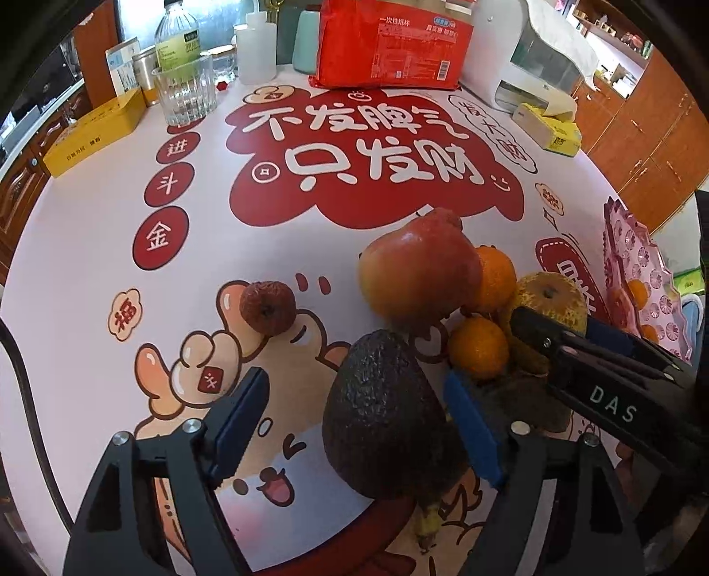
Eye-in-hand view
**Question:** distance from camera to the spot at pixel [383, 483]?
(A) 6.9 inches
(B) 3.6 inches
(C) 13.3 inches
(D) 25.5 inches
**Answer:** (B) 3.6 inches

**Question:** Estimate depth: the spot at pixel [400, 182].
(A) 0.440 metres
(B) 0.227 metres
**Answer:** (B) 0.227 metres

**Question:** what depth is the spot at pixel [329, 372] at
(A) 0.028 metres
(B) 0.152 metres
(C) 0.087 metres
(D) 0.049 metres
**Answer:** (B) 0.152 metres

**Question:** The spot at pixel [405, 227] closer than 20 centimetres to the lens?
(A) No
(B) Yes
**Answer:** (B) Yes

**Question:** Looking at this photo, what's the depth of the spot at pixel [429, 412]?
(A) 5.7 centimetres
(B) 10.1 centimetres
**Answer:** (B) 10.1 centimetres

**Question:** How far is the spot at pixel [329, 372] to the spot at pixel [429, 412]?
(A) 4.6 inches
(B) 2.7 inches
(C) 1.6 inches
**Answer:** (B) 2.7 inches

